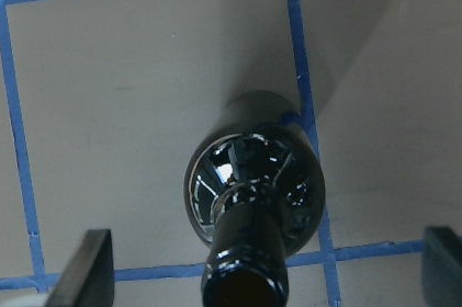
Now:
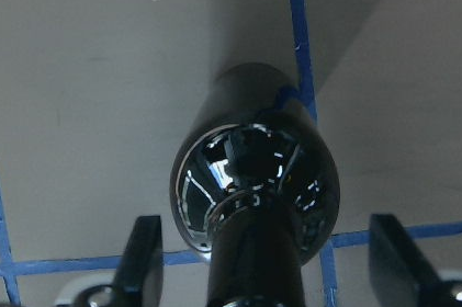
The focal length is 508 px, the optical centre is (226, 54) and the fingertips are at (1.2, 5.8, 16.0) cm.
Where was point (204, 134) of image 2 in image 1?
[212, 143]
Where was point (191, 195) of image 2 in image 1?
[201, 196]
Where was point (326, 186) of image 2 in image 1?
[312, 189]
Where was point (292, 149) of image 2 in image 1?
[285, 156]
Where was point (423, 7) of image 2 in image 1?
[410, 39]
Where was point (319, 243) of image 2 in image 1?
[307, 236]
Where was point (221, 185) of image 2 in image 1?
[224, 182]
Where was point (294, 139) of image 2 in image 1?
[287, 148]
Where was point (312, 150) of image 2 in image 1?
[302, 158]
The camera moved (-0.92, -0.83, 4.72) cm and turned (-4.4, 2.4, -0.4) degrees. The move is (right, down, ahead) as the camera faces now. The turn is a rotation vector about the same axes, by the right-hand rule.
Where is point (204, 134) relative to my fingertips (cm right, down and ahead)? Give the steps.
Same point in image 1: (212, 143)
Lens distortion: small
Without the rotation = (212, 143) rotated by (4.4, -2.4, 0.4) degrees = (190, 103)
Disparity in y = 103 - 134 = -31 px
Pixels from centre = 103 - 54 = 49 px
Depth = (focal length × move down - pixels from centre × move ahead) / disparity = (508 × (-0.83) - 49 × 4.72) / (-31) = (-421.64 - 231.28) / (-31) = -652.92 / (-31) = 21.1 cm
Right of the camera = (x - centre x) × depth / focal length = (204 - 226) × 21.1 / 508 = -0.9 cm
Down from the camera = (y - centre y) × depth / focal length = (134 - 54) × 21.1 / 508 = 3.3 cm
Offset = (right, down, depth) - fingertips = (-0.9, 3.3, 21.1) - (1.2, 5.8, 16.0) = (-2.1, -2.5, 5.1) cm
Between the fingers? no
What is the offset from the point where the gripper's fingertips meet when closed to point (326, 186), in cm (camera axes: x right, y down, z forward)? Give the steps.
Same point in image 1: (312, 189)
Lens distortion: small
Without the rotation = (312, 189) rotated by (4.4, -2.4, 0.4) degrees = (288, 148)
Disparity in x = 288 - 326 = -38 px
Pixels from centre = 288 - 226 = 62 px
Depth = (focal length × move right - pixels from centre × move ahead) / disparity = (508 × (-0.92) - 62 × 4.72) / (-38) = (-467.36 - 292.64) / (-38) = -760 / (-38) = 20.0 cm
Right of the camera = (x - centre x) × depth / focal length = (326 - 226) × 20.0 / 508 = 3.9 cm
Down from the camera = (y - centre y) × depth / focal length = (186 - 54) × 20.0 / 508 = 5.2 cm
Offset = (right, down, depth) - fingertips = (3.9, 5.2, 20.0) - (1.2, 5.8, 16.0) = (2.7, -0.6, 4.0) cm
Between the fingers? no
